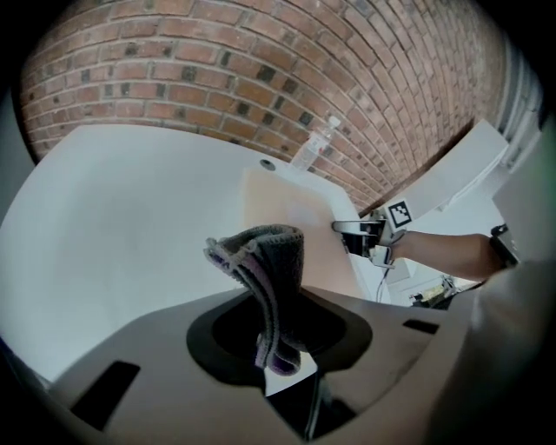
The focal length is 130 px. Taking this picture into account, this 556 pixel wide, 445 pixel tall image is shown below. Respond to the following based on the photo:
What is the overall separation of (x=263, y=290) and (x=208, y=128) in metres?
0.48

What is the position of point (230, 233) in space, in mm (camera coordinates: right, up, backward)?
(-85, -19, -235)

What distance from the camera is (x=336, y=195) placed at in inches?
22.21

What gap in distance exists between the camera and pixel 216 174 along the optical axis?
29.1 centimetres

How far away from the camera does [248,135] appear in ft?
1.27

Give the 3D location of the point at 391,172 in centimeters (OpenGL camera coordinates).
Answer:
(74.6, 32.8, -66.0)

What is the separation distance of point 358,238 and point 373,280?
23.1 centimetres

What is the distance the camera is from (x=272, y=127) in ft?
1.24

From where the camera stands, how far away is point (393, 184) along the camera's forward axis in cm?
78.8

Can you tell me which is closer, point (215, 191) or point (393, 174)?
point (215, 191)

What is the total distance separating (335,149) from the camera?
0.49m

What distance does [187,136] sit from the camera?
307 millimetres

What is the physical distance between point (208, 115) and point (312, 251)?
0.47 m

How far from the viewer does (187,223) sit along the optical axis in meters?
0.20

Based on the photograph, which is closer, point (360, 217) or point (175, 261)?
point (175, 261)

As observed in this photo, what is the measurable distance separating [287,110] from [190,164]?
0.33m

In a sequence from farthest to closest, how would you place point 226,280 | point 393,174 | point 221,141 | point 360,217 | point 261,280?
point 360,217 > point 393,174 > point 221,141 > point 226,280 > point 261,280

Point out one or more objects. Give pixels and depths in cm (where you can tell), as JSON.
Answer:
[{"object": "bunched grey cloth", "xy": [268, 266], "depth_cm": 7.3}, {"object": "box", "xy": [286, 221]}]
